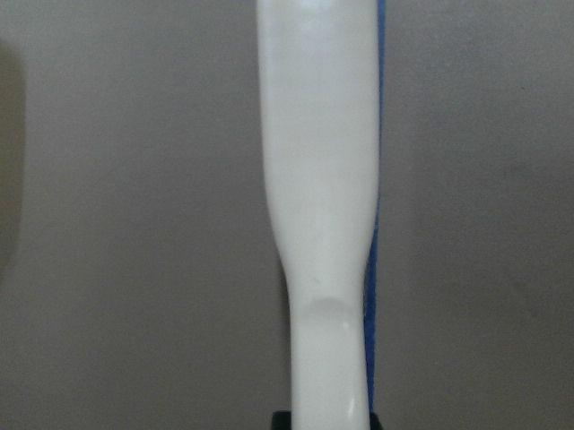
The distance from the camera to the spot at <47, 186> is 282 mm.
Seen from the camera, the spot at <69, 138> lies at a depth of 279 mm.
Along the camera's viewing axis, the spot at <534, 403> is 204 mm out.
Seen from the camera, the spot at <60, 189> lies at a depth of 280 mm.
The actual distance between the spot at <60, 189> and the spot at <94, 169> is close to 30 mm.
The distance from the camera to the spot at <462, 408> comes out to 212 mm.
